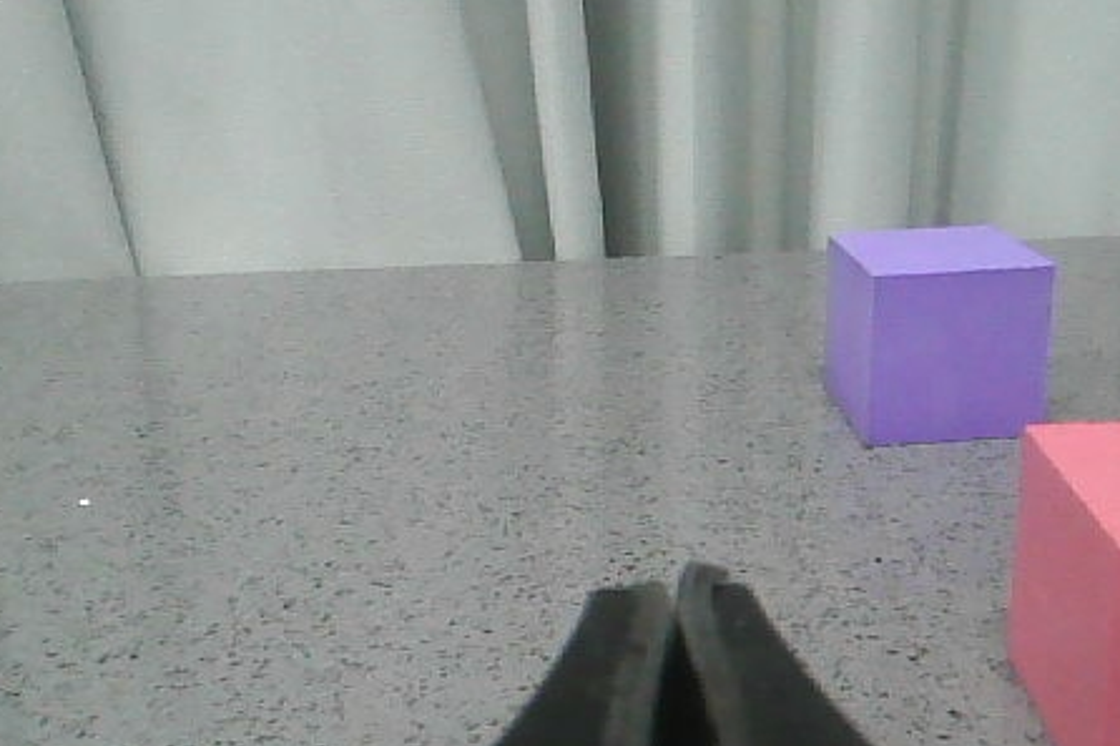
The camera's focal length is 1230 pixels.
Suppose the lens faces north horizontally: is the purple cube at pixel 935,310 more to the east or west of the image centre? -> east
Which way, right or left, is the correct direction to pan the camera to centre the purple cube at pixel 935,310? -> right
